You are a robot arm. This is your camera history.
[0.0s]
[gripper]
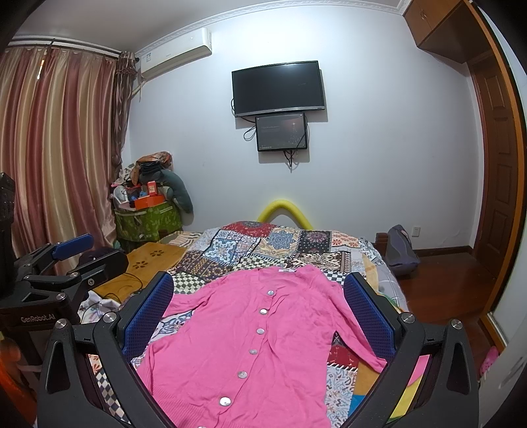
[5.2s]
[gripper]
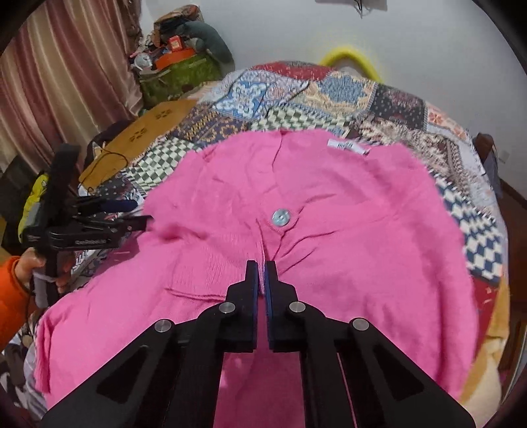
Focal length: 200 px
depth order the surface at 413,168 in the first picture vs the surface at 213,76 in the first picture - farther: The surface at 213,76 in the first picture
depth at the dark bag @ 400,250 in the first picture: 4.1 feet
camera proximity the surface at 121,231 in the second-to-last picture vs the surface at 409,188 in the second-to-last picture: The surface at 409,188 in the second-to-last picture
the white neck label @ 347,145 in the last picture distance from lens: 0.7 feet
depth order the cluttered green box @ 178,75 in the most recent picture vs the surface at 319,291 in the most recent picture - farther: The cluttered green box @ 178,75 in the most recent picture
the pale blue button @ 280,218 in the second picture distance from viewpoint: 0.5 feet
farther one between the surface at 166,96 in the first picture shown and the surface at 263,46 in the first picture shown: The surface at 166,96 in the first picture shown
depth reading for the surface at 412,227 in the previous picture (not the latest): 4.7 feet
